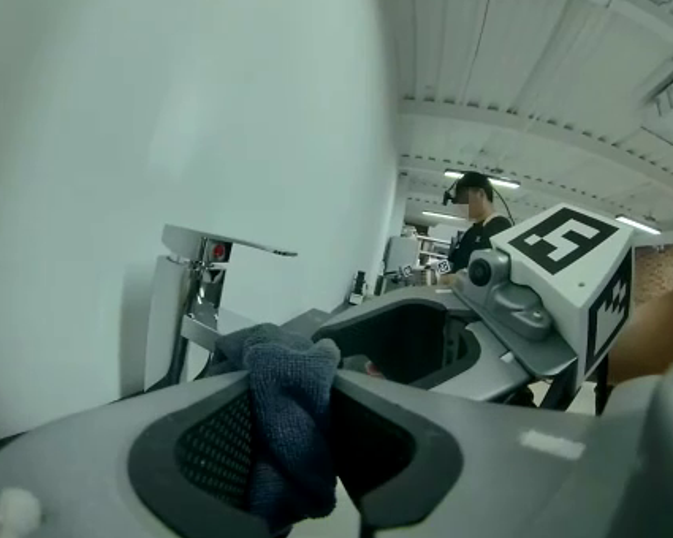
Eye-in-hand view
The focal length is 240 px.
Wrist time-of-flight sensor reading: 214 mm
Input: Pick the farther one: the point at (x=304, y=113) or the cloth at (x=290, y=424). Format: JSON
Output: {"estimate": "point at (x=304, y=113)"}
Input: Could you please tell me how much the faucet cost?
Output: I'm sorry, but the price of the faucet can't be determined from this photo.
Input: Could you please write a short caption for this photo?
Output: A gripper holds a dark cloth near a chrome faucet while a person in a cap stands in the background.
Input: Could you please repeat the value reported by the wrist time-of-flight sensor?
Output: The wrist time-of-flight sensor reports 214 mm.
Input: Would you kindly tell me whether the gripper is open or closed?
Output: The gripper appears to be closed on a dark cloth, which keeps its jaws from meeting fully.
